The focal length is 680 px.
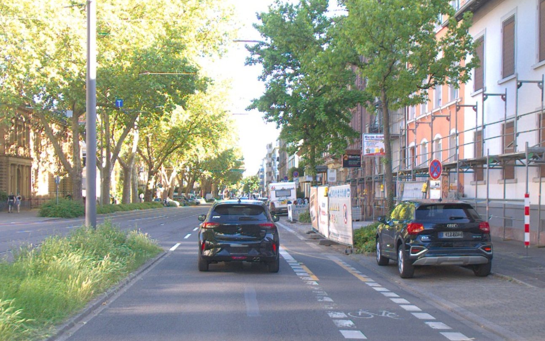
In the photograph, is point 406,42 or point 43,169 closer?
point 406,42

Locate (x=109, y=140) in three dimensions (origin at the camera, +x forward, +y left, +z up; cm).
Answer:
(6472, 1557, 272)

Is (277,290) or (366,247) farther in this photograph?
(366,247)

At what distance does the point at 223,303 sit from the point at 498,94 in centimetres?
1486

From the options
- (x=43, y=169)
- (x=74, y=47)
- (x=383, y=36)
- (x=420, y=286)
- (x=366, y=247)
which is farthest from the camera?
(x=43, y=169)

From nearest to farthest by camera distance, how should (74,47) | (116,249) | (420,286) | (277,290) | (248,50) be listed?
(277,290) < (420,286) < (116,249) < (248,50) < (74,47)

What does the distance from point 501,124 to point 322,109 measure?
14936 millimetres

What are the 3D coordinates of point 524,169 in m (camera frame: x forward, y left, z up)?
(21.29, -7.79, 0.01)

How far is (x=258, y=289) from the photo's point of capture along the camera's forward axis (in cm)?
1141

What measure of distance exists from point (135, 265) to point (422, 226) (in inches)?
229

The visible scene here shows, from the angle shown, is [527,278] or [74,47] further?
[74,47]

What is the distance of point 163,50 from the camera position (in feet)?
169

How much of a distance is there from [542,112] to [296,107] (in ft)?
64.7

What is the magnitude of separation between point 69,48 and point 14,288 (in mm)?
49502

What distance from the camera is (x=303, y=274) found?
1397cm

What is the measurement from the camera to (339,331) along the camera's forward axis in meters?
8.02

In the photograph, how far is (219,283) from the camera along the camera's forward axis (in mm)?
12090

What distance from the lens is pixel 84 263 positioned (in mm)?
11419

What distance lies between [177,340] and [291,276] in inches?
251

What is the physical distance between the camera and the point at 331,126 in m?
38.3

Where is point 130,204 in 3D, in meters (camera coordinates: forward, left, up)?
(75.04, 15.69, -3.65)

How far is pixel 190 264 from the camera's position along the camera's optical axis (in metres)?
15.2

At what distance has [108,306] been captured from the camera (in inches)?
372
